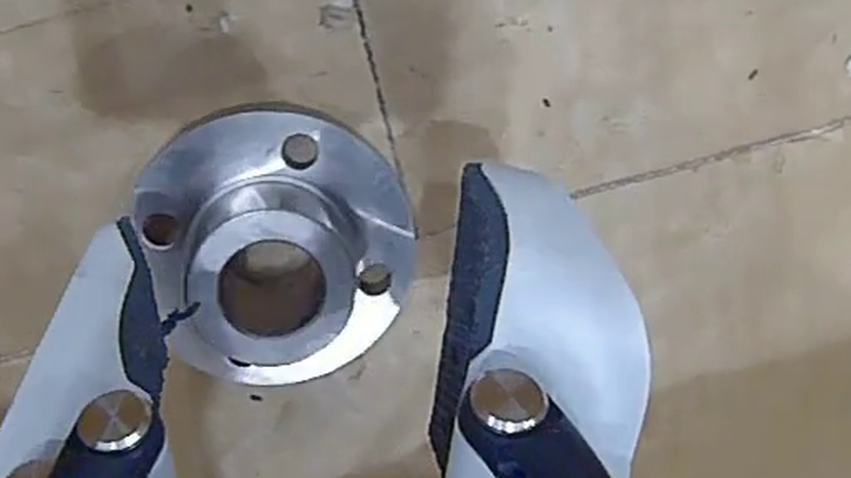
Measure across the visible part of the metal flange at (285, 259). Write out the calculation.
Physical size: about 5.3 cm
Endpoints: (242, 112), (320, 376)
Size in the image = sqrt((320 - 242)^2 + (376 - 112)^2) = 275 px
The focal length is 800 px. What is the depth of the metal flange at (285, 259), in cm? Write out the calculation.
Distance = focal length * physical size / size in the image = 800 * 5.3 / 275 = 15.4 cm
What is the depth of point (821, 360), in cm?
18.5
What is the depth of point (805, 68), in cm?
15.4
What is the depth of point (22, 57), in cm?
13.8
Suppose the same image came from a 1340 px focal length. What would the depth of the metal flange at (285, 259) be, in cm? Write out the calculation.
Distance = focal length * physical size / size in the image = 1340 * 5.3 / 275 = 25.8 cm
